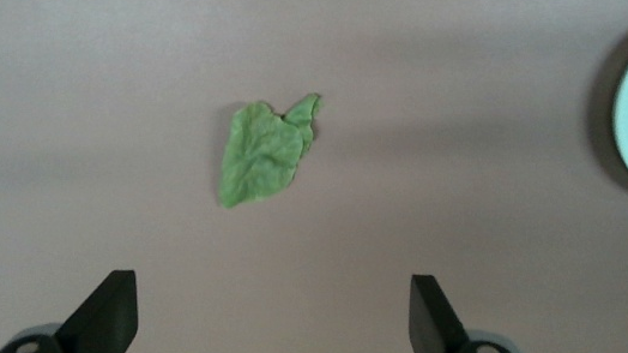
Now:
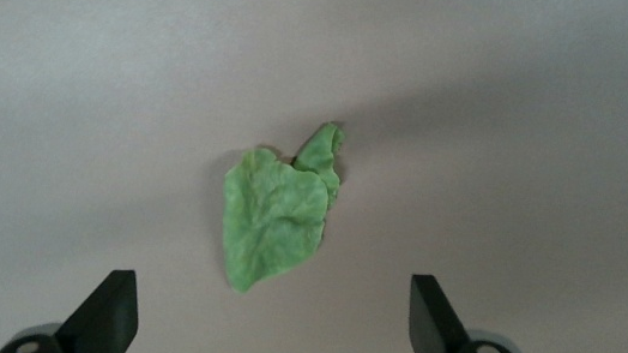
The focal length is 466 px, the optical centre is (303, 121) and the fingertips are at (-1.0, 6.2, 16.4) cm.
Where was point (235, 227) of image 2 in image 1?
[232, 155]
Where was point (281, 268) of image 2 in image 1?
[258, 196]
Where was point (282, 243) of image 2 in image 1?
[263, 175]
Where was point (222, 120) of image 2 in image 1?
[236, 77]
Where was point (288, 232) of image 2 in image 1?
[269, 168]
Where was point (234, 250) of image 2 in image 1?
[228, 172]
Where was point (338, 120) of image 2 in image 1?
[319, 93]
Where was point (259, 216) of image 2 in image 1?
[251, 150]
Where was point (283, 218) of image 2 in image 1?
[267, 156]
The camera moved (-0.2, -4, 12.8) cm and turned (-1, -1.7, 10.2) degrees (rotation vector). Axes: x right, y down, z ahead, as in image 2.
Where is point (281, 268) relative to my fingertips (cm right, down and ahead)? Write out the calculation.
Same point in image 1: (258, 196)
Lens distortion: small
Corrected for the turn = (258, 196) rotated by (1, 1.7, -10.2) degrees = (285, 193)
Disparity in y = 193 - 268 = -75 px
Pixels from centre = 193 - 121 = 72 px
Depth = (focal length * move down - pixels from centre * move ahead) / disparity = (466 * (-4) - 72 * 12.8) / (-75) = (-1864 - 921.6) / (-75) = -2785.6 / (-75) = 37.1 cm
Right of the camera = (x - centre x) * depth / focal length = (281 - 303) * 37.1 / 466 = -1.8 cm
Down from the camera = (y - centre y) * depth / focal length = (268 - 121) * 37.1 / 466 = 11.7 cm
Offset = (right, down, depth) - fingertips = (-1.8, 11.7, 37.1) - (-1.0, 6.2, 16.4) = (-0.8, 5.5, 20.7) cm
Between the fingers? no
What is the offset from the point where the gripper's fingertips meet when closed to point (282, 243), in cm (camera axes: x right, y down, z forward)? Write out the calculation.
Same point in image 1: (263, 175)
Lens distortion: small
Corrected for the turn = (263, 175) rotated by (1, 1.7, -10.2) degrees = (286, 172)
Disparity in y = 172 - 243 = -71 px
Pixels from centre = 172 - 121 = 51 px
Depth = (focal length * move down - pixels from centre * move ahead) / disparity = (466 * (-4) - 51 * 12.8) / (-71) = (-1864 - 652.8) / (-71) = -2516.8 / (-71) = 35.4 cm
Right of the camera = (x - centre x) * depth / focal length = (282 - 303) * 35.4 / 466 = -1.6 cm
Down from the camera = (y - centre y) * depth / focal length = (243 - 121) * 35.4 / 466 = 9.3 cm
Offset = (right, down, depth) - fingertips = (-1.6, 9.3, 35.4) - (-1.0, 6.2, 16.4) = (-0.6, 3.1, 19.0) cm
Between the fingers? no
